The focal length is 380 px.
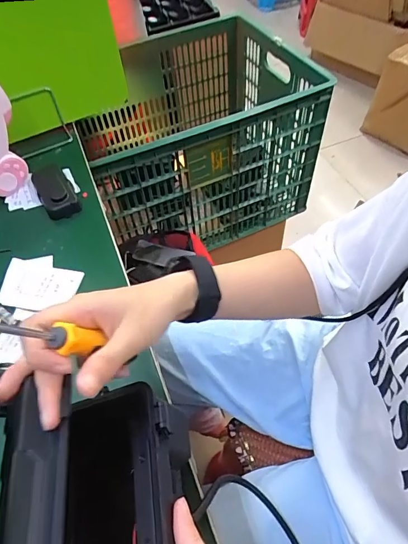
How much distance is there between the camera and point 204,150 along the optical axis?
812mm

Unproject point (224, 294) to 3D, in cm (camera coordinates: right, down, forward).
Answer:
(2.0, 2.2, 36.4)

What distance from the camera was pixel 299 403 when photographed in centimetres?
55.3

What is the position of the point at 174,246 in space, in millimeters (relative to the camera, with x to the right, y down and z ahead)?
(-63, -54, 816)

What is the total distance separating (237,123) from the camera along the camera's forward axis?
2.579ft

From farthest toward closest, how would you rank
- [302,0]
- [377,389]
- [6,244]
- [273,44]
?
[302,0]
[273,44]
[6,244]
[377,389]

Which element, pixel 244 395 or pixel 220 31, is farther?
pixel 220 31

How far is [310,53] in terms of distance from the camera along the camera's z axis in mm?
1874

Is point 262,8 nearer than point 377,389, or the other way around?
point 377,389

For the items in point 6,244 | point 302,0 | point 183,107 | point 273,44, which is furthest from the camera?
point 302,0

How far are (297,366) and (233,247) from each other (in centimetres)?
56.7

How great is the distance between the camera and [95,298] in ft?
0.924

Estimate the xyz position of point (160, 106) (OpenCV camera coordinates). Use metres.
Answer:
(-0.126, -0.473, 1.095)

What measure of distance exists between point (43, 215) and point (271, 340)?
0.393 meters

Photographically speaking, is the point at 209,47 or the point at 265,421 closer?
the point at 265,421

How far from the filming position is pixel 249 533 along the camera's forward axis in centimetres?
48.9

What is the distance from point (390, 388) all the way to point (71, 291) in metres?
0.383

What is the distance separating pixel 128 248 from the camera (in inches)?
32.48

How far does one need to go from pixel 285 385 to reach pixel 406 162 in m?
1.723

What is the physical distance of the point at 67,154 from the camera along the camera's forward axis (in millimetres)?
649

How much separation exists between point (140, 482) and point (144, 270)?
1.699 feet

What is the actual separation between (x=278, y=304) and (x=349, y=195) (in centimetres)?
158.7

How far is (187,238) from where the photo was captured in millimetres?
823
